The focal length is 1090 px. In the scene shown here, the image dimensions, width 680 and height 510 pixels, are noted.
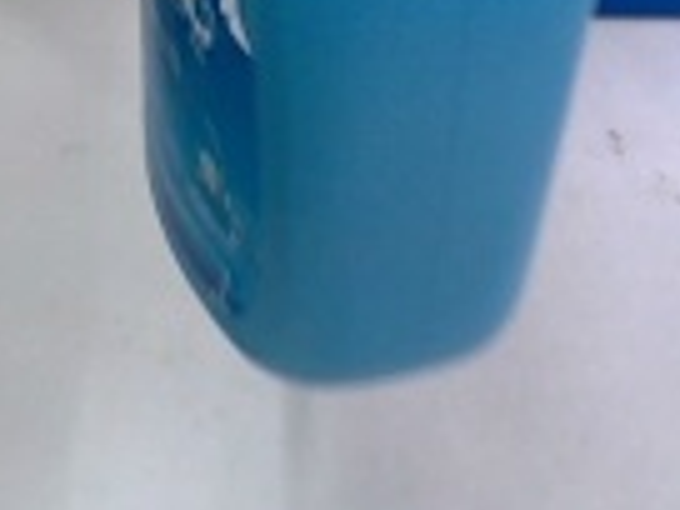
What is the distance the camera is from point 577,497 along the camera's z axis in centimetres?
24.0

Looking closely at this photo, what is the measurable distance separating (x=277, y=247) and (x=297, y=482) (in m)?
0.13

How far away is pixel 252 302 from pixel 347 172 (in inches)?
0.93

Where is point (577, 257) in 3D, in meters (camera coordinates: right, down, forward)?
(0.063, 0.000, 0.290)

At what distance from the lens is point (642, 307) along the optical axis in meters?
0.28

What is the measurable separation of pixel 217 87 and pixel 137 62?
23.8 cm

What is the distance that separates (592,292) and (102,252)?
0.419 ft

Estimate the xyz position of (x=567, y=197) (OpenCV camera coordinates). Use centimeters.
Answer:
(6.4, -1.7, 30.7)

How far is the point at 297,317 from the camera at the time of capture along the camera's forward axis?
0.12 metres

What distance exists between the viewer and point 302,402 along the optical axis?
9.97 inches

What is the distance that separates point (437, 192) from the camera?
114 millimetres

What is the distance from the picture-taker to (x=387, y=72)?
101 millimetres

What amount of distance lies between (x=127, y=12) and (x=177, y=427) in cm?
16.7

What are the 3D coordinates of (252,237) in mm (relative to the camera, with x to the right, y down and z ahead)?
(-10, -2, 119)

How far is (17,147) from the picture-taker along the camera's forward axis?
30.9 centimetres

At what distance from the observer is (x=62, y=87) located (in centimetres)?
32.9

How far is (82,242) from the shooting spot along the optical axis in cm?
28.4
